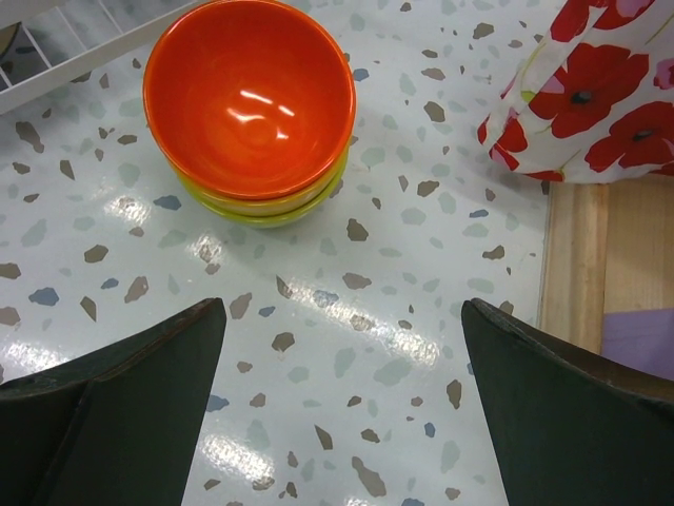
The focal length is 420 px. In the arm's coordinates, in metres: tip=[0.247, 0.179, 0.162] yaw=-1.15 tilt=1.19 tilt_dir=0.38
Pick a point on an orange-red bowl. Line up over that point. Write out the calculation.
Orange-red bowl: pixel (249, 92)
Going straight down, the gripper lands at: (323, 349)
Offset right in the image ≈ -0.051 m
Offset up in the image ≈ 0.141 m
Image right, in the arm's axes = (cos(yaw), sin(yaw)) = (cos(-1.15), sin(-1.15)) = (0.408, -0.913)
Image up, in the arm's axes = (-sin(yaw), cos(yaw)) = (0.913, 0.408)
Move = offset right · image right + offset up · image up = -0.051 · (0.408, -0.913) + 0.141 · (0.913, 0.408) = (0.108, 0.104) m
Goal = tip + move = (0.247, 0.179) + (0.108, 0.104) = (0.355, 0.283) m
Length of the move = √(0.108² + 0.104²) = 0.150 m
Lined up to begin with (within 0.02 m)? 0.150 ≥ 0.02, so no
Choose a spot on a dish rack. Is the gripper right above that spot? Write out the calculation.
Dish rack: pixel (57, 39)
Going straight down, the gripper lands at: (323, 349)
Offset right in the image ≈ -0.216 m
Offset up in the image ≈ 0.236 m
Image right, in the arm's axes = (cos(yaw), sin(yaw)) = (cos(-1.15), sin(-1.15)) = (0.408, -0.913)
Image up, in the arm's axes = (-sin(yaw), cos(yaw)) = (0.913, 0.408)
Move = offset right · image right + offset up · image up = -0.216 · (0.408, -0.913) + 0.236 · (0.913, 0.408) = (0.127, 0.293) m
Goal = tip + move = (0.247, 0.179) + (0.127, 0.293) = (0.374, 0.472) m
Length of the move = √(0.127² + 0.293²) = 0.319 m
Lined up (within 0.02 m)? 0.319 ≥ 0.02, so no
